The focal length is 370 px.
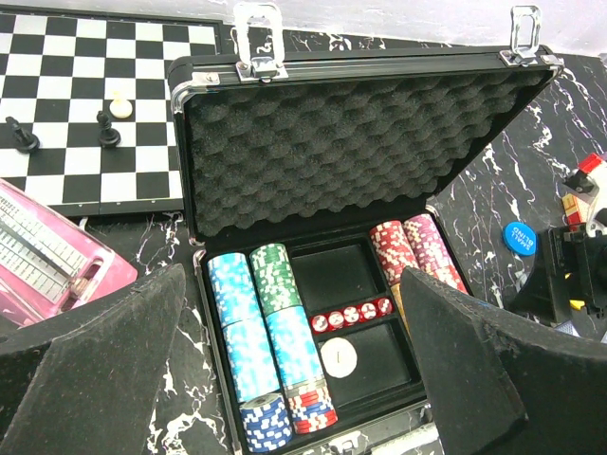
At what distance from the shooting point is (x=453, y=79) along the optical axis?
276 millimetres

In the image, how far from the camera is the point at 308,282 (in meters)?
0.417

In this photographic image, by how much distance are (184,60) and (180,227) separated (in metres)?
0.242

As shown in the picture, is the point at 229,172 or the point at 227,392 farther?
the point at 227,392

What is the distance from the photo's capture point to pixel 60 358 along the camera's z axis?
71 millimetres

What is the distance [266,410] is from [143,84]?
40.8 cm

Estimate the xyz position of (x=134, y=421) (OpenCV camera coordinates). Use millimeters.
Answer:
(-46, 54, 105)

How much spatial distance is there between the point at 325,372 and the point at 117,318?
31.7 centimetres

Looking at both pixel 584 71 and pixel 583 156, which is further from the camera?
pixel 584 71

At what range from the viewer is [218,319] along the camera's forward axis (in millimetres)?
361

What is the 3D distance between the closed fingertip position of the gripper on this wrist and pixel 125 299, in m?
0.065

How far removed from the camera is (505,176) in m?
0.563

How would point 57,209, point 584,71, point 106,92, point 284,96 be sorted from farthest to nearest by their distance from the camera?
1. point 584,71
2. point 106,92
3. point 57,209
4. point 284,96

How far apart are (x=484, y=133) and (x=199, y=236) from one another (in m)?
0.295

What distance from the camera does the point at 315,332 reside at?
1.239ft

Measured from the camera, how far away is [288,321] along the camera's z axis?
1.161 ft

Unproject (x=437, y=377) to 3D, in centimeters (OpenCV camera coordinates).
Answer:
(4.3, 4.5, 11.3)

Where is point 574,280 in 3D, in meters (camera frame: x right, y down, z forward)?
(0.295, 0.053, 0.390)

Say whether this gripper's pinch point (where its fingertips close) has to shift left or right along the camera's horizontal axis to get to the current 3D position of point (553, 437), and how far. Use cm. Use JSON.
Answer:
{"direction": "right", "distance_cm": 4.9}

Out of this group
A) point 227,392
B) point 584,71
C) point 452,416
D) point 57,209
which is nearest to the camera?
point 452,416

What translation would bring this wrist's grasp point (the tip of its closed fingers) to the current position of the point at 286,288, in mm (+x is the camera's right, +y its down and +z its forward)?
(-8, 39, 218)

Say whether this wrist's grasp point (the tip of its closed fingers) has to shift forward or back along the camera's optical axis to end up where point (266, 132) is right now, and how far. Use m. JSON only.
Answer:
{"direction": "forward", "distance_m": 0.120}

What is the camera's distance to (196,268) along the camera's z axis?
0.371 metres

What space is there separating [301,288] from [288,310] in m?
0.056

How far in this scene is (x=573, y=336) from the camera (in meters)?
0.077

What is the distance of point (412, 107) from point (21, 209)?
0.285m

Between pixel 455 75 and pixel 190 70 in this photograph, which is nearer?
pixel 190 70
